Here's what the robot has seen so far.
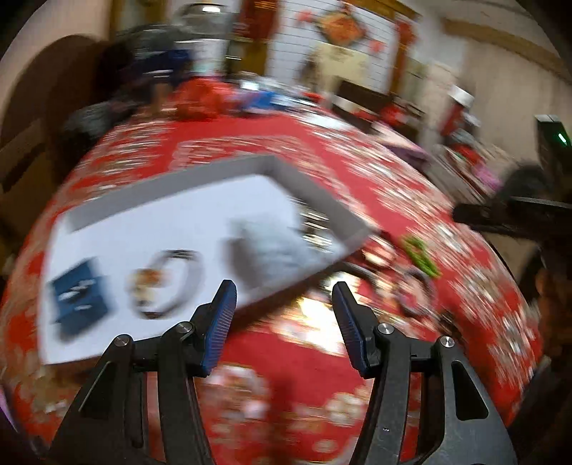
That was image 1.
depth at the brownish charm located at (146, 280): 17.9cm
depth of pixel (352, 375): 14.3cm
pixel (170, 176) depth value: 26.6cm
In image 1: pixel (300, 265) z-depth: 18.3cm
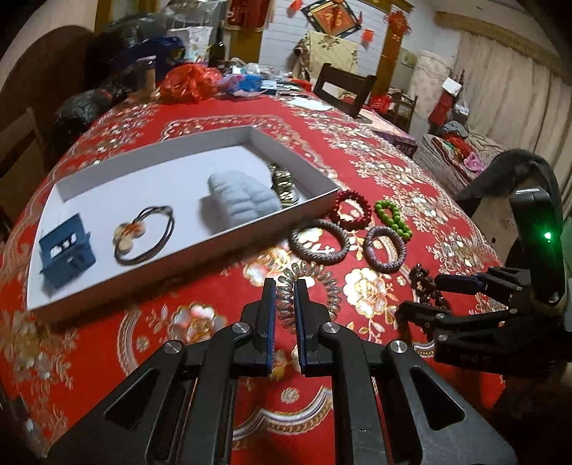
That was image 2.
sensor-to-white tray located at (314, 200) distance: 21.7cm
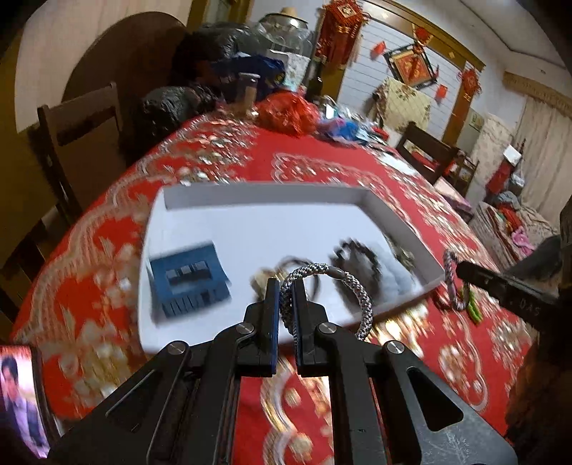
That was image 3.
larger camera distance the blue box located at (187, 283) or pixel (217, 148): pixel (217, 148)
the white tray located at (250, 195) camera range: 30.6cm
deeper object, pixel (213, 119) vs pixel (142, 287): pixel (213, 119)
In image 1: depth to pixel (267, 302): 17.7cm
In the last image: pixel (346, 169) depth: 51.8cm
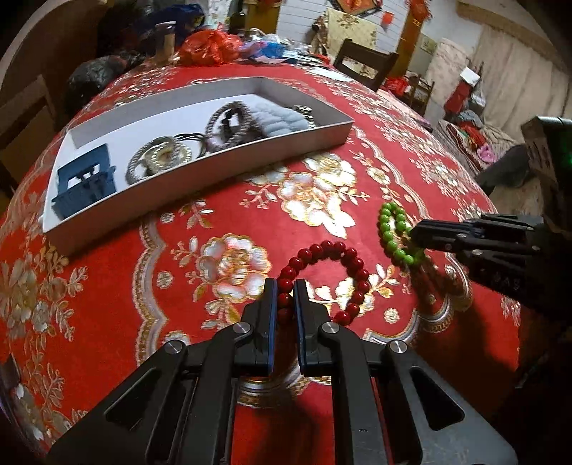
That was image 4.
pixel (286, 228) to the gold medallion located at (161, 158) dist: 13.2cm
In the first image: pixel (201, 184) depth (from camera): 29.9cm
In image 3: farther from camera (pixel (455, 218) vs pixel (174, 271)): pixel (455, 218)
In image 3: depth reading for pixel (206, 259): 18.9cm
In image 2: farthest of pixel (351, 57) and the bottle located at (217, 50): pixel (351, 57)
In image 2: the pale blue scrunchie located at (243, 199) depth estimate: 19.4cm
